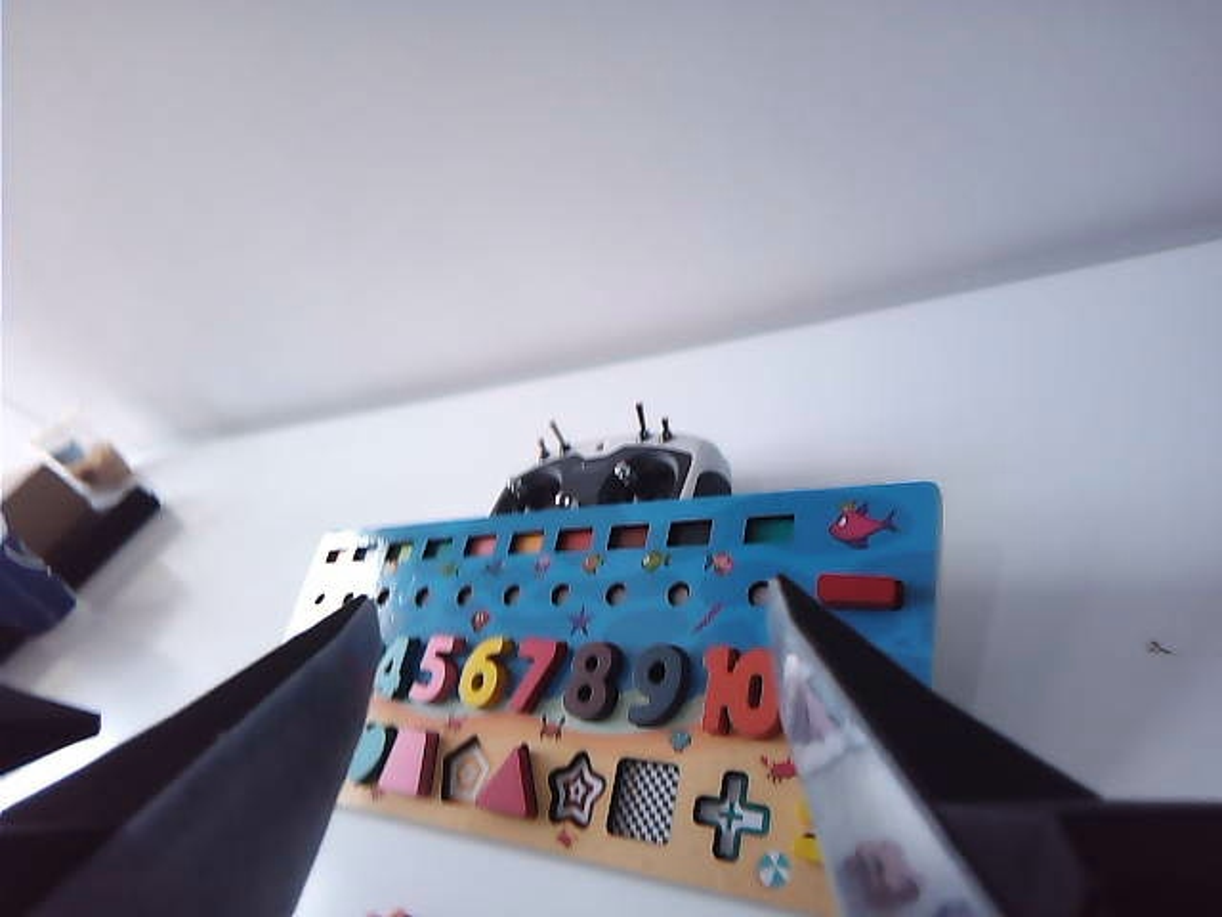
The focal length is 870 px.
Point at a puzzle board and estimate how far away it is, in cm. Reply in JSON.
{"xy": [575, 698], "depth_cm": 42.2}
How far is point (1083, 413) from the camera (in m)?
0.466
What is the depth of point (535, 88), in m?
0.613
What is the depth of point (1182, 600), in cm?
36.1
